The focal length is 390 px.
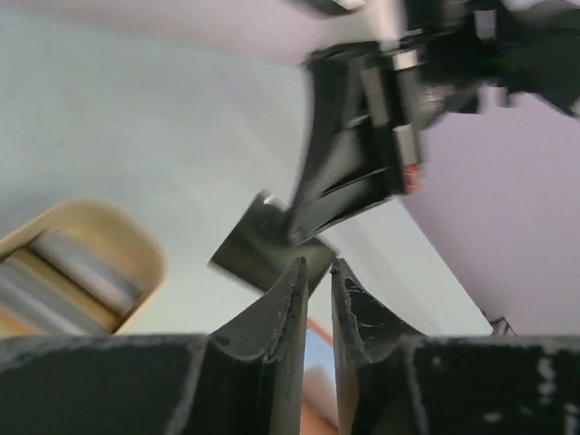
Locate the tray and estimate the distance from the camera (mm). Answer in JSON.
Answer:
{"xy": [131, 239], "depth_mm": 351}

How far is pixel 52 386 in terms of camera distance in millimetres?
33

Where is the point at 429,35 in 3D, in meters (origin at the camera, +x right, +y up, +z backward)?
(0.099, 0.129, -0.268)

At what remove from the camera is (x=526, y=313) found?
0.773m

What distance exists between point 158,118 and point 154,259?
22.7cm

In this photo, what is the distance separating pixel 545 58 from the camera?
0.783 feet

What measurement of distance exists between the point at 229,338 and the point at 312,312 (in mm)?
409

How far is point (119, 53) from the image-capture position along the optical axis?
52.8 centimetres

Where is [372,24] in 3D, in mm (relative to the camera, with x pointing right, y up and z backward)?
(50, 116, -229)

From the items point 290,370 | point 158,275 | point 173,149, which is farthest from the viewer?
point 173,149

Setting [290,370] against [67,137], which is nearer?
[290,370]

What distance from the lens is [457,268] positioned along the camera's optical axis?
2.761 feet

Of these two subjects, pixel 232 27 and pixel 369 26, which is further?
pixel 232 27

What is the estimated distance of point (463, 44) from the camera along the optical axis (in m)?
0.271

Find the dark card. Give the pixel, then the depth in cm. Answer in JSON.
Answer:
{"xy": [252, 253], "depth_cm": 24.4}

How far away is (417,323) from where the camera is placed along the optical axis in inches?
23.42

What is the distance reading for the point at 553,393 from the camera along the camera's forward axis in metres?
0.029

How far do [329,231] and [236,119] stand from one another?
8.82 inches

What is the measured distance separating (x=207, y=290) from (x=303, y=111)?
472 millimetres
